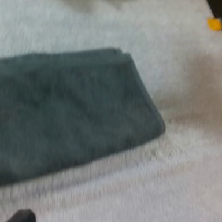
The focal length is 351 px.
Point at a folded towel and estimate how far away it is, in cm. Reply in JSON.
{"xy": [32, 118], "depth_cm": 31.3}
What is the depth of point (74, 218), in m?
0.308
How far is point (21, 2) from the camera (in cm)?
35.1
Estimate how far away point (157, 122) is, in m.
0.403
